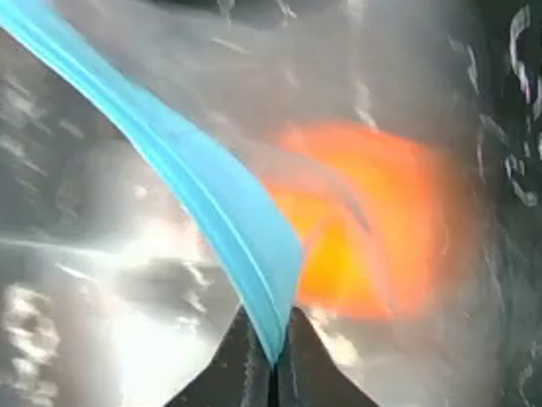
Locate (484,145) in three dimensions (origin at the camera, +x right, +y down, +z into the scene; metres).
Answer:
(0.106, -0.029, 0.380)

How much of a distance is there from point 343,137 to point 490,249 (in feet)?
0.302

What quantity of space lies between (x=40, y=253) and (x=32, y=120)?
7.2 centimetres

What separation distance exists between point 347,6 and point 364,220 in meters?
0.110

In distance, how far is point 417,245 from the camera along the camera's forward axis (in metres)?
0.383

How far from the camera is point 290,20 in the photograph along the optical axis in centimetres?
39.9

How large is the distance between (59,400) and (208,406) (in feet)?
1.117

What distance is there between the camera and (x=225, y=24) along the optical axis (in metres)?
0.405

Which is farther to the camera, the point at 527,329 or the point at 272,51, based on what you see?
the point at 272,51

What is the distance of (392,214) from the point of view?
38.3 centimetres

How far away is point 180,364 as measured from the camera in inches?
15.47

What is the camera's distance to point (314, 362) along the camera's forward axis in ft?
0.364

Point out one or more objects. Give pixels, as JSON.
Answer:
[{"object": "light blue zipper", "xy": [161, 128]}]

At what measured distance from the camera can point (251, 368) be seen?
0.108m

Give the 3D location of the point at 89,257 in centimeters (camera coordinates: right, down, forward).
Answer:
(-9.7, 2.9, 40.8)

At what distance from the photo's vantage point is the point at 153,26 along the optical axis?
41.1 cm
